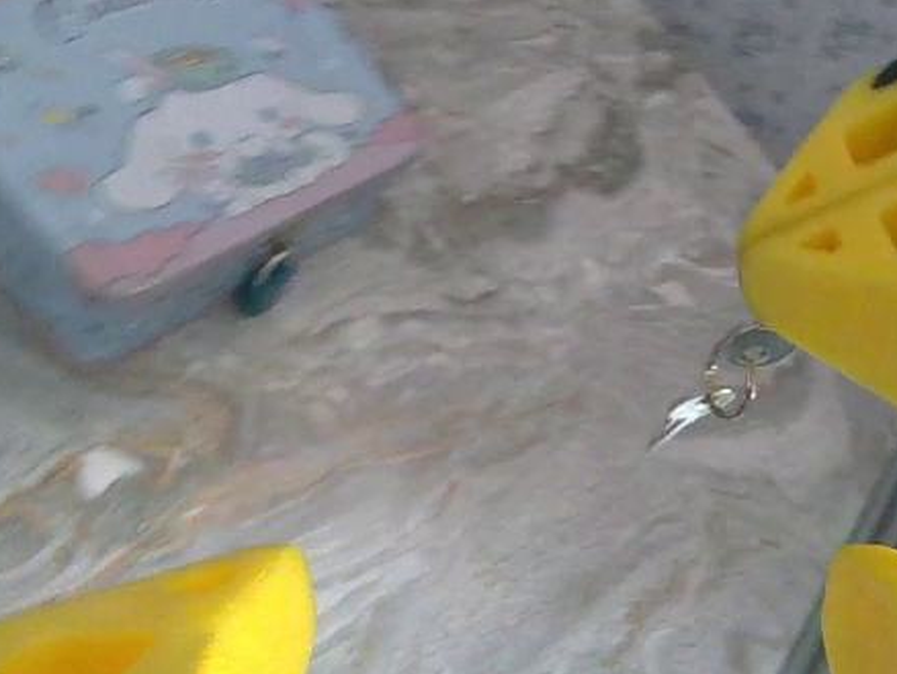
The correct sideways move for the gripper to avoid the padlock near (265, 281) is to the right.
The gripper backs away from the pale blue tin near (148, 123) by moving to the right.
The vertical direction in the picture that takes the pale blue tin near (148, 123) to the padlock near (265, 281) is down.
